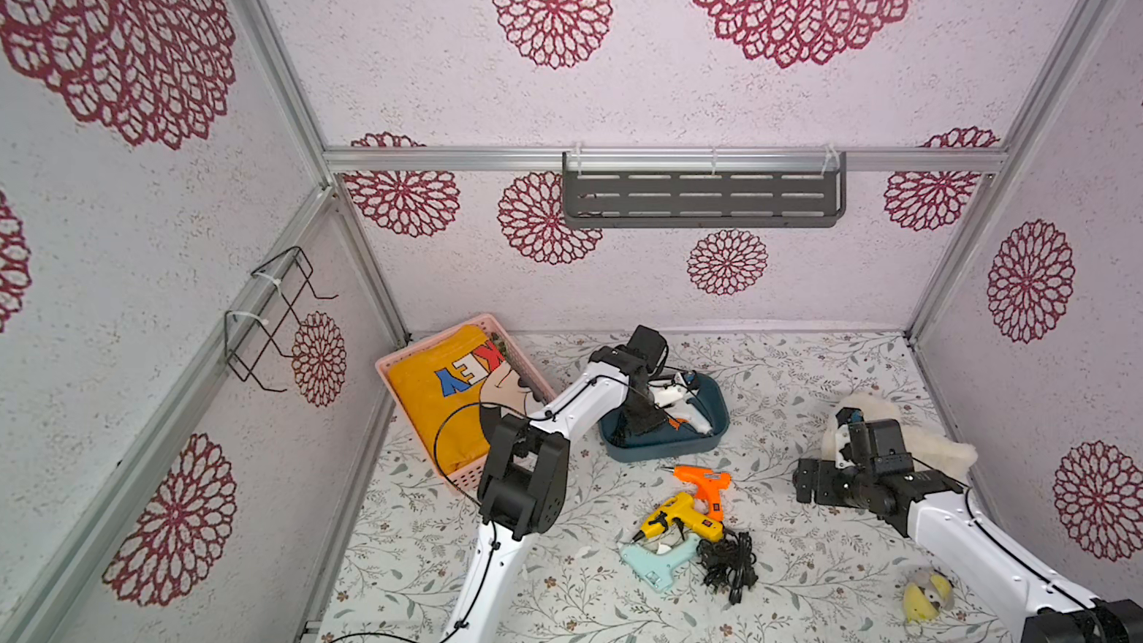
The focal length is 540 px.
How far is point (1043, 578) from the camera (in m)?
0.47
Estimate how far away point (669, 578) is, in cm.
86.7
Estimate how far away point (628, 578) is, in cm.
88.8
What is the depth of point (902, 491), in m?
0.61
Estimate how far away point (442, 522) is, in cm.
95.4
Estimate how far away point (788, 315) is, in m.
1.27
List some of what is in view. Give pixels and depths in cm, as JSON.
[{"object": "orange hot glue gun", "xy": [709, 483], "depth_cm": 97.9}, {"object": "mint green hot glue gun", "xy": [656, 568], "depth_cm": 87.8}, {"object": "black bundled power cords", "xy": [728, 563], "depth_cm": 87.4}, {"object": "yellow hot glue gun", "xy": [680, 509], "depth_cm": 94.0}]
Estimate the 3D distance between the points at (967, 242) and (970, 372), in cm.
26.2
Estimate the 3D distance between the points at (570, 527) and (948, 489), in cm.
58.9
